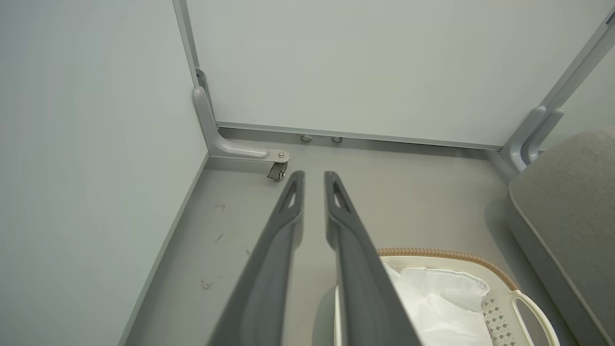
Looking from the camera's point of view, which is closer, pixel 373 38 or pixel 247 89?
pixel 373 38

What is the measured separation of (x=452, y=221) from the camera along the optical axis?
61.8cm

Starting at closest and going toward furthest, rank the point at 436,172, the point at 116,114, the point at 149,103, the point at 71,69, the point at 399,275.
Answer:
1. the point at 71,69
2. the point at 116,114
3. the point at 149,103
4. the point at 399,275
5. the point at 436,172

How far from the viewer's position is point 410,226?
1.962 feet

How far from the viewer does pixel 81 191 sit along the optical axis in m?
0.241

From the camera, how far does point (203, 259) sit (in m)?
0.494

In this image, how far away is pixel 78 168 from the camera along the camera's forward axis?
23.5cm

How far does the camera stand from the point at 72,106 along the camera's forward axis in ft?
0.726

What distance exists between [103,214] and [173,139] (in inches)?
7.27

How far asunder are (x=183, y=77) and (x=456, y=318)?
26.47 inches

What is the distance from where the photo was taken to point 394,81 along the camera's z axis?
1.986 feet

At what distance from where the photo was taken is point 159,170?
0.390 metres

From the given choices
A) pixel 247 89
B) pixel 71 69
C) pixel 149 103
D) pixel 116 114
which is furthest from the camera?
pixel 247 89

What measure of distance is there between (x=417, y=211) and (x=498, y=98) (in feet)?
1.266

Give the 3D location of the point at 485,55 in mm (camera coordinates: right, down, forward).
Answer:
(430, -270, 554)

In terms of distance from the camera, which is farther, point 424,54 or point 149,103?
point 424,54

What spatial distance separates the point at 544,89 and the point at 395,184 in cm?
47.6

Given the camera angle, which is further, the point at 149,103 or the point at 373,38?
the point at 373,38

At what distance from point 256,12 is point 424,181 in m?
0.637

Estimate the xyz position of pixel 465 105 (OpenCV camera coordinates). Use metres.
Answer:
(0.442, -0.172, 0.649)

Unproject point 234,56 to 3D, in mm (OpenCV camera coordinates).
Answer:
(-177, -264, 560)

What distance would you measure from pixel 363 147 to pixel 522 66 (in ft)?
1.523

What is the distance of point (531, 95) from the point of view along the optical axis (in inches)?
24.65
